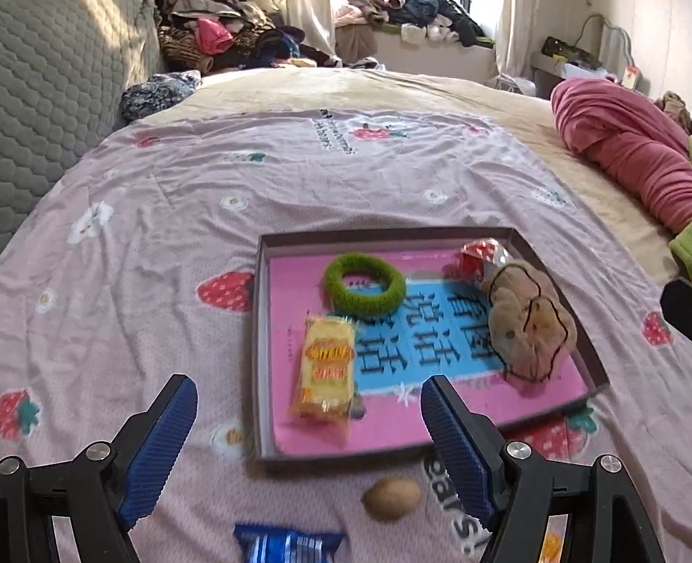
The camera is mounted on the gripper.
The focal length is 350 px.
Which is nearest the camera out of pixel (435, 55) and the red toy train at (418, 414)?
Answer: not in view
